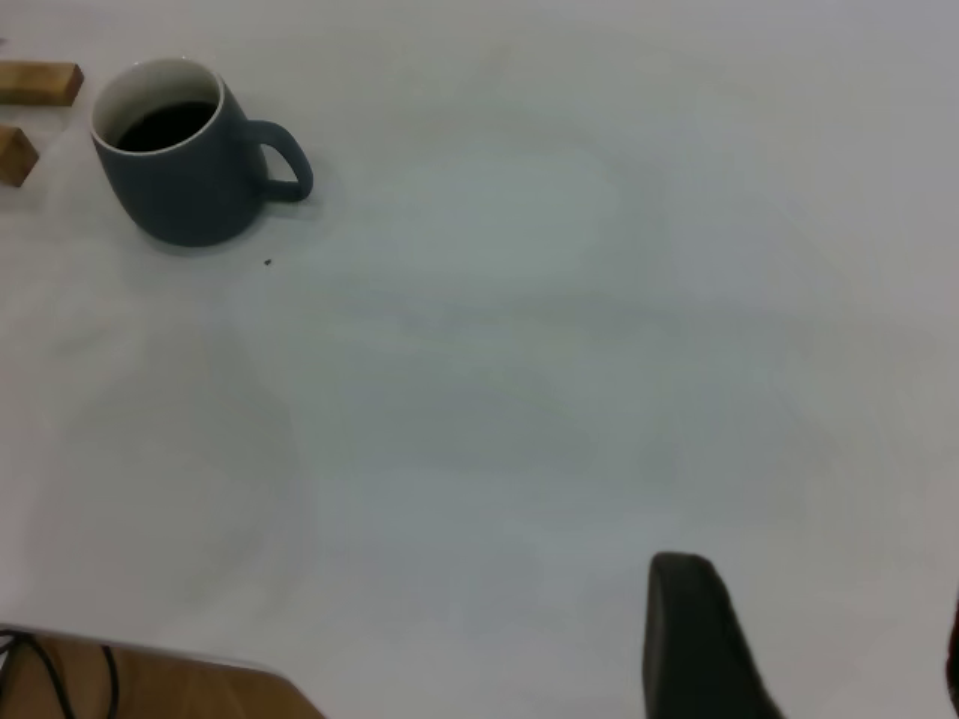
Let's figure out how wide the cup is. (Unit: metres) Tell me briefly. Around 0.093 m across.
The cup — depth (metres)? Tell me briefly. Close to 0.546 m.
